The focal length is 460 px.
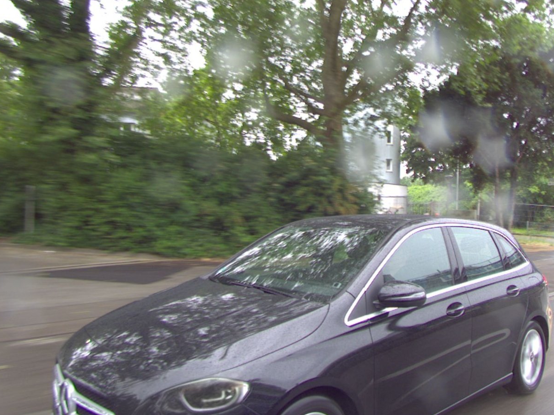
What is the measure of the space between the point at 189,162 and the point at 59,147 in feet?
13.1

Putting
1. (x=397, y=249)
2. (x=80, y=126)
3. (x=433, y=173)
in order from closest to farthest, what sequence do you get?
(x=397, y=249) < (x=80, y=126) < (x=433, y=173)

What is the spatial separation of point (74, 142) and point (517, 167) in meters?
20.3

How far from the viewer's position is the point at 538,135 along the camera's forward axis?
22.5m

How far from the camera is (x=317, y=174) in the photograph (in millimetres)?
17238

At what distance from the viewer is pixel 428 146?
25.1 metres

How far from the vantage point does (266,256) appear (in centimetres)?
396

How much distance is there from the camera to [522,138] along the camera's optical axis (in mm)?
24544

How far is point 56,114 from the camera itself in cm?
1384

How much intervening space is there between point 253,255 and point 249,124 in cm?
2277

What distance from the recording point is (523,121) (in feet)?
68.2

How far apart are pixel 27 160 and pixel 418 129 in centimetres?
1709

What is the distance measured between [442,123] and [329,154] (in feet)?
32.1

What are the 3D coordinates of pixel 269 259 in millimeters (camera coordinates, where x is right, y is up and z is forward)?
(-59, -428, 3934)

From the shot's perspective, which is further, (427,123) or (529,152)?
(529,152)

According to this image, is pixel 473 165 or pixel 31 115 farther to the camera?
pixel 473 165

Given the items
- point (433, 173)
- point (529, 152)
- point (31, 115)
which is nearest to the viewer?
point (31, 115)

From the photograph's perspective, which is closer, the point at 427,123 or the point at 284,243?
the point at 284,243

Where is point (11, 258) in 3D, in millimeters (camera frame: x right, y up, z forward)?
(-6810, -1276, 12022)

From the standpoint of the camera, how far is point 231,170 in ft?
53.6

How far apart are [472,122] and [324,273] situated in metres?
19.4

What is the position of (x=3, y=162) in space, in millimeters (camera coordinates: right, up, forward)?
(-10190, 1610, 17564)

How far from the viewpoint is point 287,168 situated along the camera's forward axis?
15639 mm
